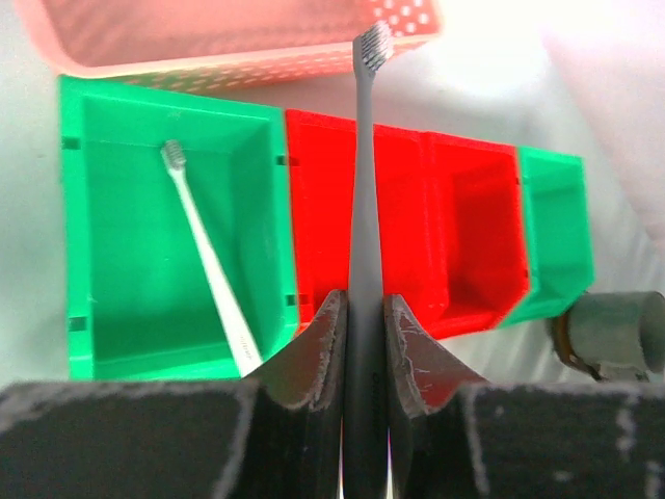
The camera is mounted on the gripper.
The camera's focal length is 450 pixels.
In terms of depth, which comes first from the camera: the red bin at (409,224) or the green bin at (118,322)?
It's the green bin.
Which is nearer to us in this shot, the white toothbrush at (207,260) or the grey toothbrush at (365,208)?
I'd say the grey toothbrush.
How far from the camera would you say the point at (519,358) is? Roughly is fine.
That's 51 cm.
Find the distance between the point at (79,297) and the camera. Roughly is fine.
It's roughly 23 cm from the lens.
Which is closer to the camera if you compare the point at (500,218) and the point at (458,61)?
Going with the point at (500,218).
Which of the point at (173,40) and the point at (553,303) is at the front, depth-wise?
The point at (173,40), I think.
How far off is the point at (458,344) from whoever took this picture? Roughly is fine.
Its depth is about 46 cm.
